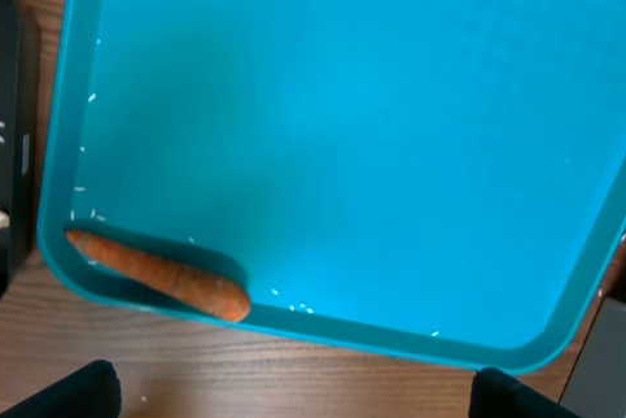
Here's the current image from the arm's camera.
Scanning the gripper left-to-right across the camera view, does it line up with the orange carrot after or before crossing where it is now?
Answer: Before.
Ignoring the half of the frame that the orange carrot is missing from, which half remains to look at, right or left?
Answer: Left.
